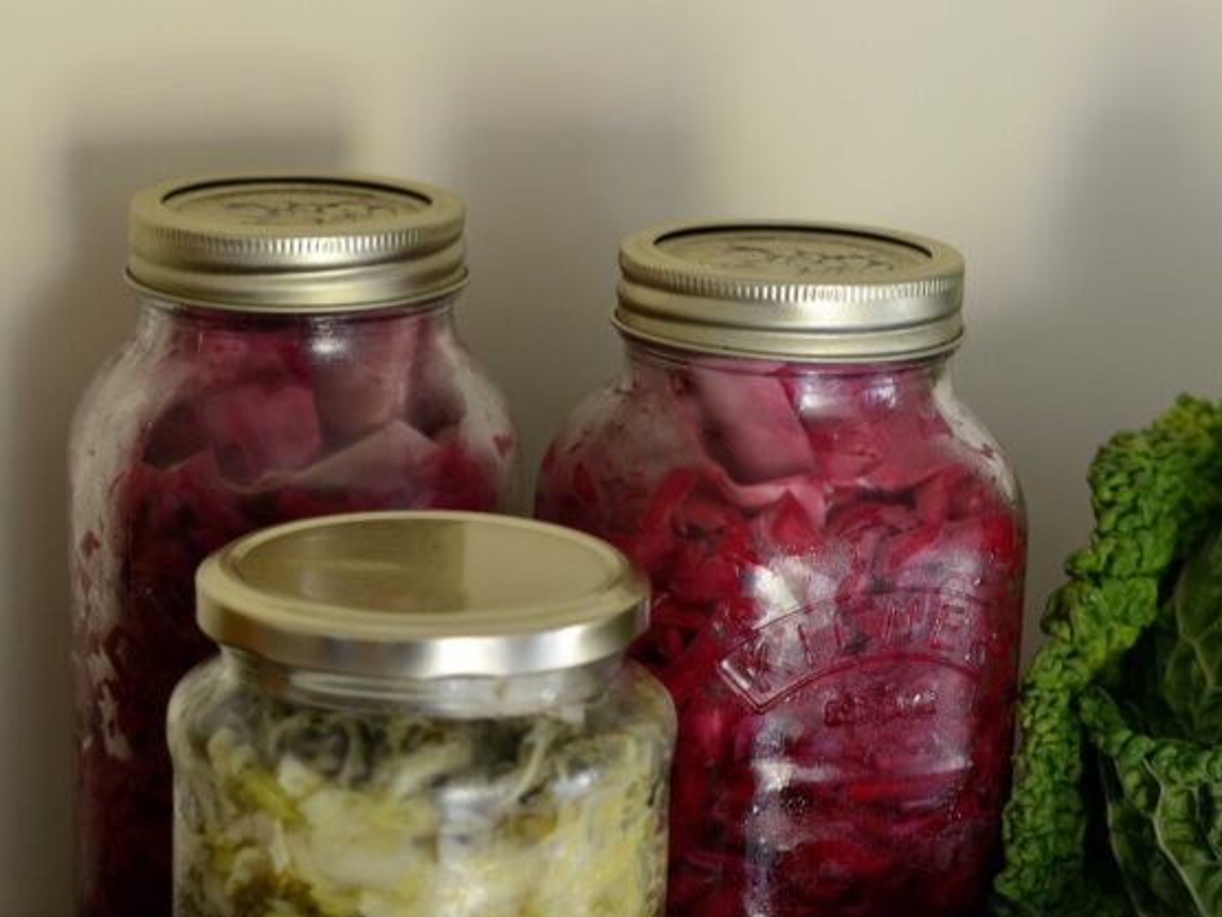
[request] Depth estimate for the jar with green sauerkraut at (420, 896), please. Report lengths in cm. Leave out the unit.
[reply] 72
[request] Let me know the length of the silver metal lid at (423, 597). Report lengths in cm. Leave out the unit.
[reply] 8
